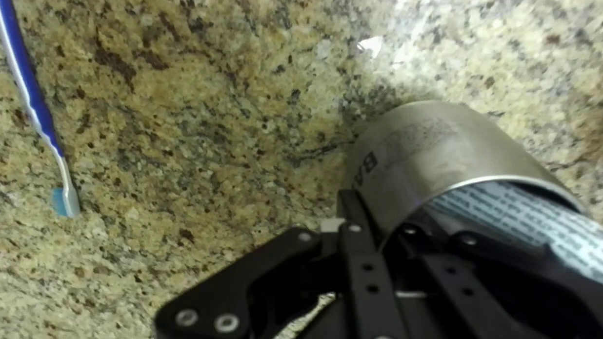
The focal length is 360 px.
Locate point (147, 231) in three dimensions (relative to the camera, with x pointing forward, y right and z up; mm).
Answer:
(282, -122, -49)

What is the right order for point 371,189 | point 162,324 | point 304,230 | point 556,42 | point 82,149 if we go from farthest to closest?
point 82,149 → point 556,42 → point 371,189 → point 304,230 → point 162,324

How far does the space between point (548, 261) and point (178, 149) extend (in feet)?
0.722

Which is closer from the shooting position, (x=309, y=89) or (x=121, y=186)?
(x=309, y=89)

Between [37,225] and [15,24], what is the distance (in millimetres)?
153

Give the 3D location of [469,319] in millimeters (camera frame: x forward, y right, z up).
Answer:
(77, 36, -32)

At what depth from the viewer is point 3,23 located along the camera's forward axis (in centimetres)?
21.8

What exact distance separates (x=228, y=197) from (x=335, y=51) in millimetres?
127

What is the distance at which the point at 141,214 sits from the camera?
27.6 centimetres

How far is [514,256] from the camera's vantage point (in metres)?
0.111

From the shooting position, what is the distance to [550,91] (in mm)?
224

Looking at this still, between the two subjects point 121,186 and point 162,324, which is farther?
point 121,186

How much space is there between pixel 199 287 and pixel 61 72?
0.215 metres

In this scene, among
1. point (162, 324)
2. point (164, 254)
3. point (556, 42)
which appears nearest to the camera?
point (162, 324)

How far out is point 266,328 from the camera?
103 mm

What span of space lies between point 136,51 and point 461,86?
20.6cm

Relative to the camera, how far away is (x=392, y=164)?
152 millimetres

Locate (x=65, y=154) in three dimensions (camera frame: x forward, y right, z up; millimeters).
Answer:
(259, -171, 11)

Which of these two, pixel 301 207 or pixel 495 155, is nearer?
pixel 495 155

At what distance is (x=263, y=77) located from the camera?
0.754 ft

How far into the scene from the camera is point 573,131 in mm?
233

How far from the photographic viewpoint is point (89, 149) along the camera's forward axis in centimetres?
25.6

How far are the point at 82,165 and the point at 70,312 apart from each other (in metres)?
0.153
